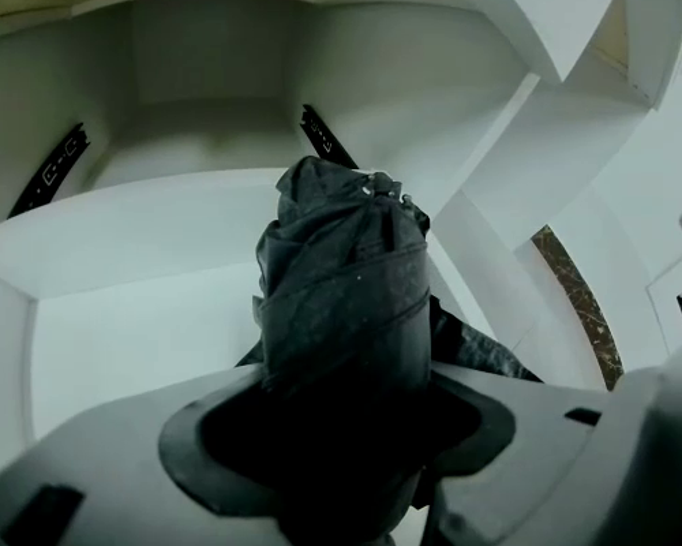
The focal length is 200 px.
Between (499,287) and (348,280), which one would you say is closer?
(348,280)

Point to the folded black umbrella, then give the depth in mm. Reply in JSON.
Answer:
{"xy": [343, 291], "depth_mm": 72}

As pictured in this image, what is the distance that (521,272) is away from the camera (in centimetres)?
55.2

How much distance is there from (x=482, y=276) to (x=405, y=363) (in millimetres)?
524

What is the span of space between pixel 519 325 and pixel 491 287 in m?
0.13

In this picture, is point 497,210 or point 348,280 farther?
point 497,210

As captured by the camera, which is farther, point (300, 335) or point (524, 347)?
point (524, 347)

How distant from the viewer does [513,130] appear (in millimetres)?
428

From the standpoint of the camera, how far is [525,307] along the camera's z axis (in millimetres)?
474

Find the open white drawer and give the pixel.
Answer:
[124, 322]

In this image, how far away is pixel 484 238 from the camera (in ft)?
1.83

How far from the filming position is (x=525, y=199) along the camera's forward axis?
49.5cm

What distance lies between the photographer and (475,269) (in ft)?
1.56

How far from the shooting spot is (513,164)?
47.6 centimetres

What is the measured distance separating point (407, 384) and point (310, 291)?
50 millimetres

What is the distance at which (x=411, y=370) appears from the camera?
0.235ft

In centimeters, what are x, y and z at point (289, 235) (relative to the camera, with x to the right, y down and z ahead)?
(-2.1, -1.5, 8.1)

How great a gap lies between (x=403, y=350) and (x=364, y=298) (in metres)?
0.02

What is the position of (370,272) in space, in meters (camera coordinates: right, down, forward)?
(0.010, 0.000, 0.073)
